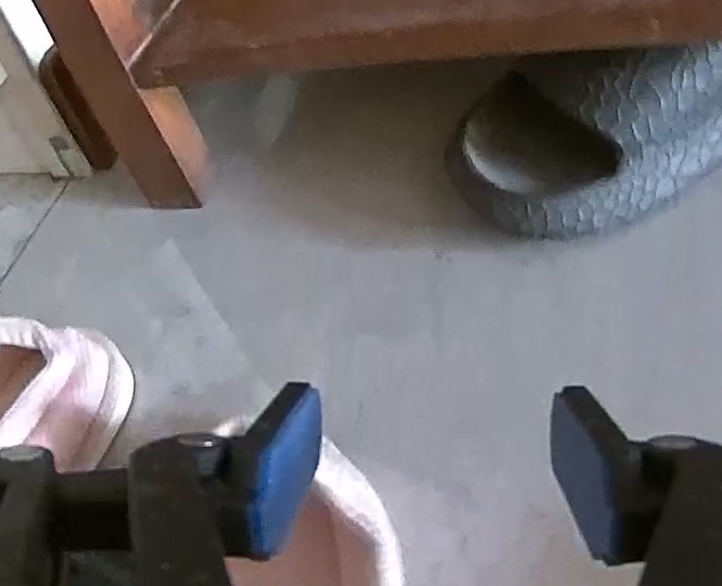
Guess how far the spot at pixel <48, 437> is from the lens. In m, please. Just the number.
0.352

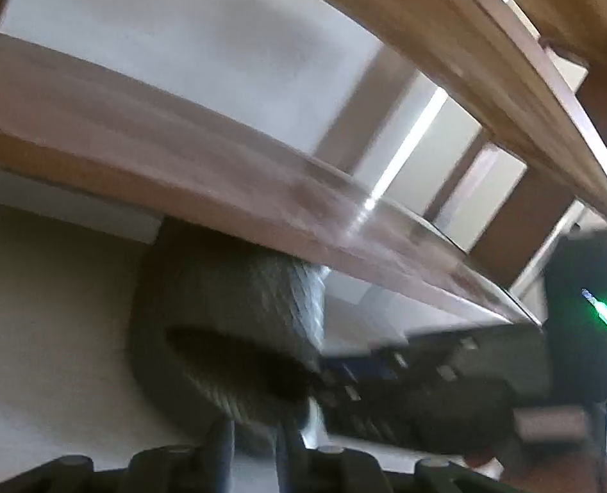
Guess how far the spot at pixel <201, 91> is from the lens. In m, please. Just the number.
0.566

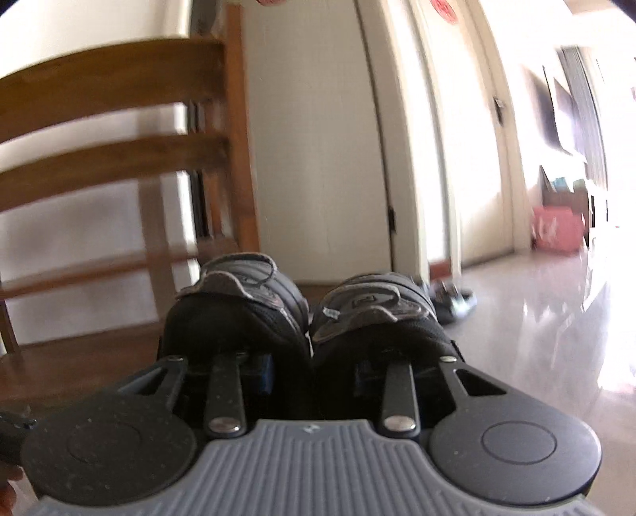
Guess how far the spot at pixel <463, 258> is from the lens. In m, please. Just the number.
1.265

